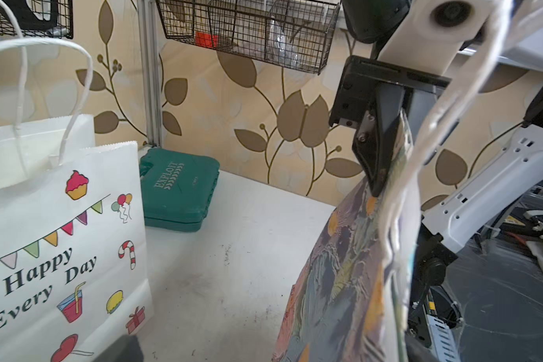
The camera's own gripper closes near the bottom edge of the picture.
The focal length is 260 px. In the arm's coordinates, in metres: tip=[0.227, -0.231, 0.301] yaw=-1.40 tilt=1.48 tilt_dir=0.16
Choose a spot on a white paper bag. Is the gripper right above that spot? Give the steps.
White paper bag: pixel (20, 286)
Spot straight below the gripper: below the picture
Error right in the picture ≈ -0.187 m
Error up in the picture ≈ 0.092 m
Picture right, in the arm's axes = (cos(yaw), sin(yaw)) = (cos(-1.40), sin(-1.40)) = (0.170, -0.985)
Picture up, in the arm's axes = (-sin(yaw), cos(yaw)) = (0.985, 0.170)
Move = error right × picture right + error up × picture up = -0.187 × (0.170, -0.985) + 0.092 × (0.985, 0.170) = (0.059, 0.200) m
Target = tip + move = (0.227, -0.231) + (0.059, 0.200) = (0.286, -0.031) m
Distance to move = √(0.059² + 0.200²) = 0.209 m
Lined up (within 0.02 m)? 0.209 ≥ 0.02, so no
